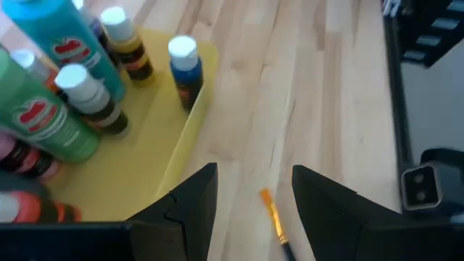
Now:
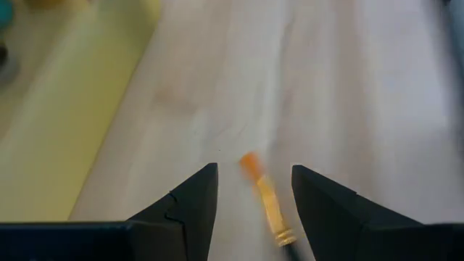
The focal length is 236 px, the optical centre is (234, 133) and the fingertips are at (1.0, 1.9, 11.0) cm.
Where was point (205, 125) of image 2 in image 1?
[239, 170]
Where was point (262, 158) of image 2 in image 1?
[273, 192]
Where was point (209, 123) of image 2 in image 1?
[242, 169]
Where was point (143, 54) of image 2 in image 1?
[203, 122]
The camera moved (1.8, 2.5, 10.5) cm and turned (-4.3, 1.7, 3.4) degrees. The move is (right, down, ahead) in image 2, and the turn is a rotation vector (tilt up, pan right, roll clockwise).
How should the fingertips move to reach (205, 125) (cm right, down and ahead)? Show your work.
Match in image 1: (239, 170)
Lens distortion: small
Without the rotation = (239, 170) rotated by (4.3, -1.7, -3.4) degrees = (234, 152)
Disparity in x = 234 − 205 = 29 px
Pixels from centre = 234 − 234 = 0 px
Depth = (focal length × move right − pixels from centre × move ahead) ÷ disparity = (236 × 1.8 − 0 × 10.5) ÷ 29 = (424.8 − 0) ÷ 29 = 424.8 ÷ 29 = 14.6 cm
Right of the camera = (x − centre x) × depth ÷ focal length = (205 − 234) × 14.6 ÷ 236 = -1.8 cm
Down from the camera = (y − centre y) × depth ÷ focal length = (125 − 133) × 14.6 ÷ 236 = -0.5 cm
From the fingertips = (right, down, depth) − fingertips = (-1.8, -0.5, 14.6) − (1.0, 1.9, 11.0) = (-2.8, -2.4, 3.6) cm
Would the fingertips close on that exact spot? no
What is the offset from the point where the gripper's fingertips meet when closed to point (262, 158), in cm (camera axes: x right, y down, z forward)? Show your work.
Match in image 1: (273, 192)
Lens distortion: small
Without the rotation = (273, 192) rotated by (4.3, -1.7, -3.4) degrees = (268, 171)
Disparity in y = 171 − 158 = 13 px
Pixels from centre = 171 − 133 = 38 px
Depth = (focal length × move down − pixels from centre × move ahead) ÷ disparity = (236 × 2.5 − 38 × 10.5) ÷ 13 = (590 − 399) ÷ 13 = 191 ÷ 13 = 14.7 cm
Right of the camera = (x − centre x) × depth ÷ focal length = (262 − 234) × 14.7 ÷ 236 = 1.7 cm
Down from the camera = (y − centre y) × depth ÷ focal length = (158 − 133) × 14.7 ÷ 236 = 1.6 cm
From the fingertips = (right, down, depth) − fingertips = (1.7, 1.6, 14.7) − (1.0, 1.9, 11.0) = (0.7, -0.3, 3.7) cm
Would the fingertips close on that exact spot? no
